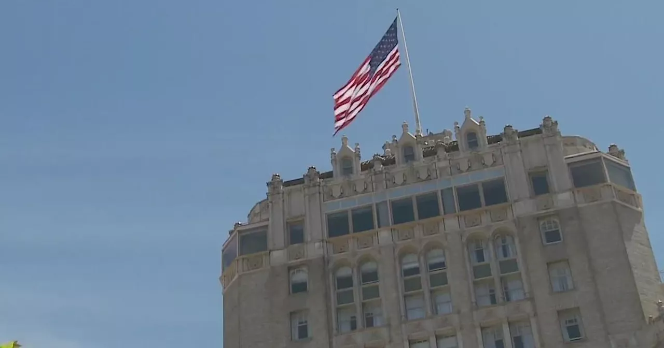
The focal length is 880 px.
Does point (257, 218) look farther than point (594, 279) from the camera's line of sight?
Yes

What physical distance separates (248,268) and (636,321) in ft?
87.5

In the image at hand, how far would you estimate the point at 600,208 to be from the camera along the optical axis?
5841 centimetres

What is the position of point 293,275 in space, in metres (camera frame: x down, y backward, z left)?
(7.21, -62.75, 2.75)

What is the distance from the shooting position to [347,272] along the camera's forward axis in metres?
62.1

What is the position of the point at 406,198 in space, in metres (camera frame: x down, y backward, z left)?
(1.72, -62.88, -5.30)

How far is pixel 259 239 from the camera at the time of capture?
65.1 meters

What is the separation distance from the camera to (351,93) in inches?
2603

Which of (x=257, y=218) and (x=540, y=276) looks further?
(x=257, y=218)

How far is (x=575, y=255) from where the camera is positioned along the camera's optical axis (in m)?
57.2

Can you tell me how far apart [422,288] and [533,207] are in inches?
368

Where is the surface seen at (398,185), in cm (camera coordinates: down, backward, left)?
(84, -6353, -476)

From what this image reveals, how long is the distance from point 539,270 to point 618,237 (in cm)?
547

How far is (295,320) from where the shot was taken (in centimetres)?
6075

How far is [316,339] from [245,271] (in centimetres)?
796

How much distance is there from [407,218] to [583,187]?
39.8ft

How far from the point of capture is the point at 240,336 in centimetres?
6081

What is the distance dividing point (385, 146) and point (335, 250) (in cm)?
1121

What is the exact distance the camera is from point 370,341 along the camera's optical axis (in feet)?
191

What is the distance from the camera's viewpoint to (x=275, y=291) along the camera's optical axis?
2442 inches
